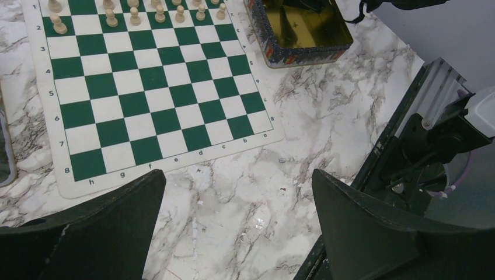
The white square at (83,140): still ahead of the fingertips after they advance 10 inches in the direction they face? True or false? false
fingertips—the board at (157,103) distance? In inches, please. roughly 11.2 inches
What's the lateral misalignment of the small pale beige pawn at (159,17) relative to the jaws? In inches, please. 5.7 inches left
